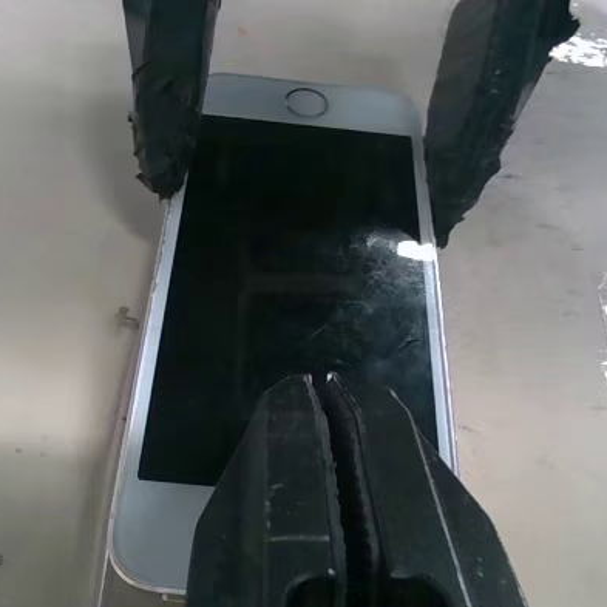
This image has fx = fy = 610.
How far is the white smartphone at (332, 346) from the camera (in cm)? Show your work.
Actual span ≈ 5.6 cm
Opposite edges: (144, 328), (444, 358)
Apparent span = √((444 − 144)² + (358 − 328)²) = 301 px
Distance from the camera = focal length × actual span ÷ apparent span = 610 × 5.6 ÷ 301 = 11.3 cm
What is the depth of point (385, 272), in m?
0.123
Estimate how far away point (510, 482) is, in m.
0.114
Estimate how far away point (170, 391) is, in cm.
10.7
